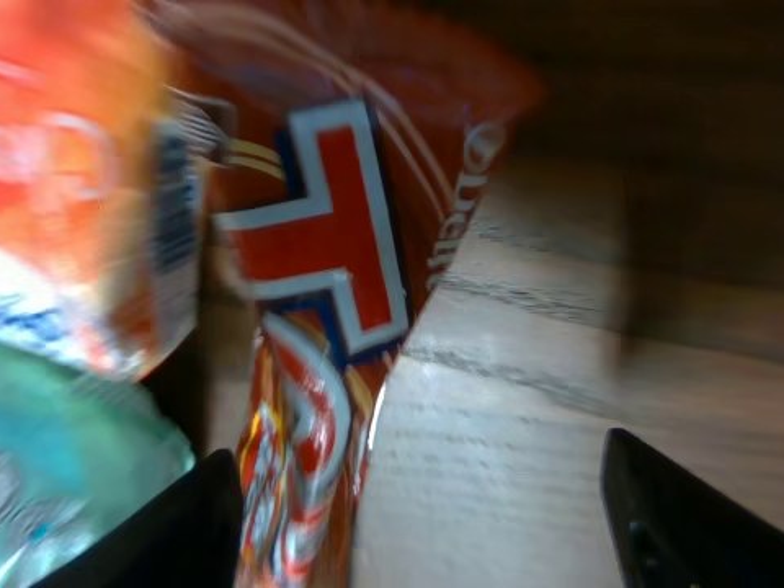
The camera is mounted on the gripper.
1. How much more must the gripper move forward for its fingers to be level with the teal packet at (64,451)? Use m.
0.006 metres
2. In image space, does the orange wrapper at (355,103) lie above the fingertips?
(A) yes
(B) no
A
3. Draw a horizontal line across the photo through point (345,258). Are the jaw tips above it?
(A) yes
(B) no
B
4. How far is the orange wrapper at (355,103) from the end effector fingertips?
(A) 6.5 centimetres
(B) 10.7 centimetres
A
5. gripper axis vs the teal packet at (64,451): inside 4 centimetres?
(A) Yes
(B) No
B
